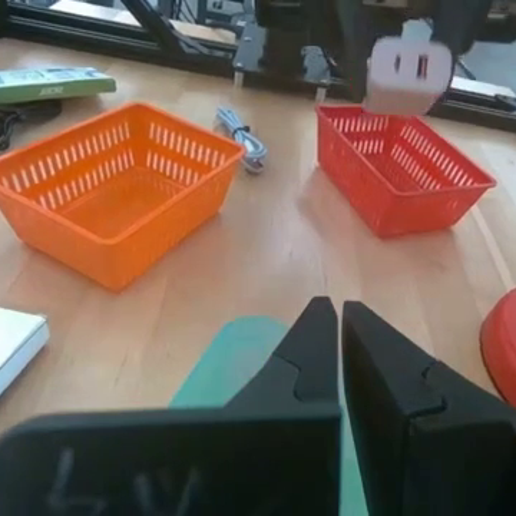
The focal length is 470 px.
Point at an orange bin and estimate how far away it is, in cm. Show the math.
Position in the image: (105, 192)
Endpoints: (29, 244), (183, 121)
Apparent size = sqrt((183 - 29)^2 + (244 - 121)^2) = 197 px
True size: about 15.1 cm
Depth = focal length * true size / apparent size = 470 * 15.1 / 197 = 36.0 cm
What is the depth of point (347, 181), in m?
0.44
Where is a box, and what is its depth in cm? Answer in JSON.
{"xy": [9, 86], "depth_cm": 41.3}
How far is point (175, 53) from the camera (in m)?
0.59
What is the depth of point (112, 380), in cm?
25.9
